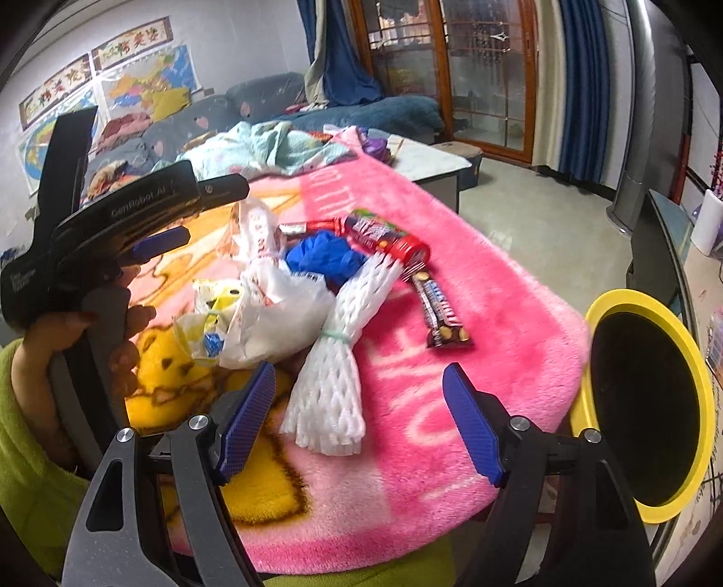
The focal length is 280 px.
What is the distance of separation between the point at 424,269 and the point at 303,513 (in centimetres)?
18.9

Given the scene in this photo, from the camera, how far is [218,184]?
0.13 m

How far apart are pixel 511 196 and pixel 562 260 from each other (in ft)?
2.00

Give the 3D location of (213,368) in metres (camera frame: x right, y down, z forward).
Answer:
(-0.115, 0.057, 0.192)

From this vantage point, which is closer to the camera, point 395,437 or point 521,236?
point 395,437

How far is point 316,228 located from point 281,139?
325mm

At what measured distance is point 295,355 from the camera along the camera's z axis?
192 millimetres

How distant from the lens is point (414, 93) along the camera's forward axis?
205.1cm

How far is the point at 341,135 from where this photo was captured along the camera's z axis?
69.4 centimetres

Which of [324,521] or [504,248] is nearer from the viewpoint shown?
[324,521]

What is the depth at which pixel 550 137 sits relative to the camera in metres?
1.32

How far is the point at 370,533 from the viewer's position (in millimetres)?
111

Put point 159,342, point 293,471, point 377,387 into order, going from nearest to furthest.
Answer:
point 293,471, point 377,387, point 159,342

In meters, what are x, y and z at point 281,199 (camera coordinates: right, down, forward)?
(-0.119, -0.147, 0.394)

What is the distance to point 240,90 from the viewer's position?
2.04 m

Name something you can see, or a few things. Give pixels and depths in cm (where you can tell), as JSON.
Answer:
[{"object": "chocolate bar wrapper", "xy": [441, 312], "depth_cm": 18.2}, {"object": "yellow-rimmed bin", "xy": [698, 407]}, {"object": "blanket", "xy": [452, 289], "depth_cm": 21.5}, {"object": "white bag", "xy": [271, 307], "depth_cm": 15.4}]

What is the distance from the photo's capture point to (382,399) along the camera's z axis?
160mm

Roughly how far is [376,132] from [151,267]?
3.717 feet
